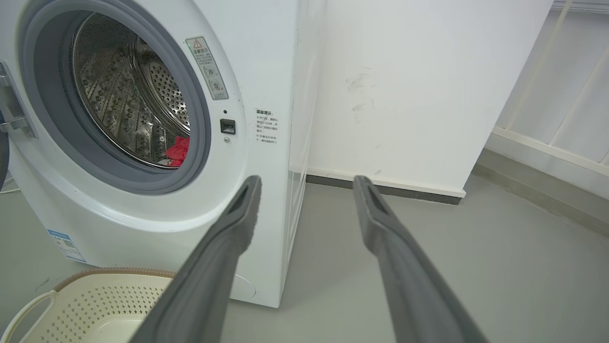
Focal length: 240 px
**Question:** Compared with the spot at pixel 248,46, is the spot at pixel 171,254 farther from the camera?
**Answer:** Yes

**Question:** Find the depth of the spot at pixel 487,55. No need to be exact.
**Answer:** Approximately 75 centimeters

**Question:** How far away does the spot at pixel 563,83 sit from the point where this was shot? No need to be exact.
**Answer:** Approximately 105 centimeters

